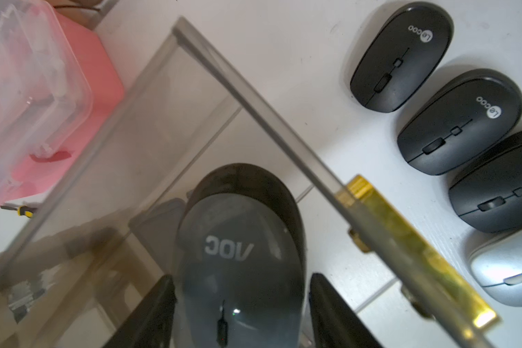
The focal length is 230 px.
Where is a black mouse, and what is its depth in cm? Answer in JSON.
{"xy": [405, 52], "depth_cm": 20.4}
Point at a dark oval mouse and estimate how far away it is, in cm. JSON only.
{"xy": [506, 191], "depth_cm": 19.1}
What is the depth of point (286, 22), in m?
0.262
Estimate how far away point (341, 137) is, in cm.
25.0
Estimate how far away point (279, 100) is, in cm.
26.9
